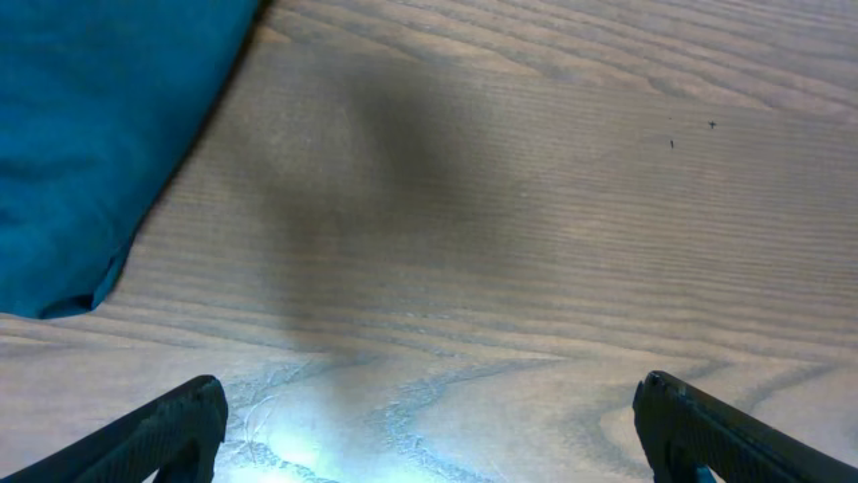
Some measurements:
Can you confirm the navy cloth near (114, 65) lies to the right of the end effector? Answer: Nope.
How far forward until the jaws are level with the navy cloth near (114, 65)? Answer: Approximately 14.7 cm.
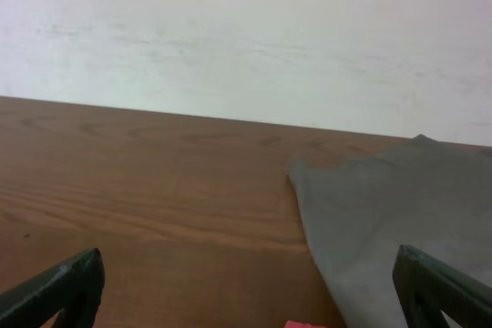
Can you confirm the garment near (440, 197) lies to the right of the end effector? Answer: Yep.
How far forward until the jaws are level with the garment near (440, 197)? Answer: Approximately 26.8 cm.
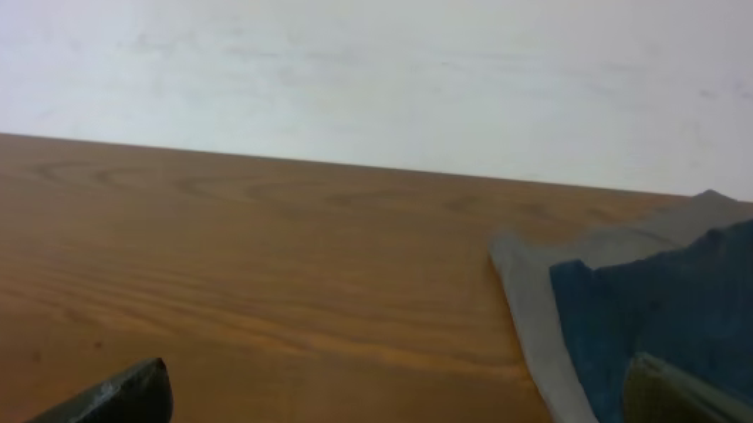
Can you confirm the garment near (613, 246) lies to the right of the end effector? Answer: Yep.
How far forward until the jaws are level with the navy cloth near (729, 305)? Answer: Approximately 21.9 cm.
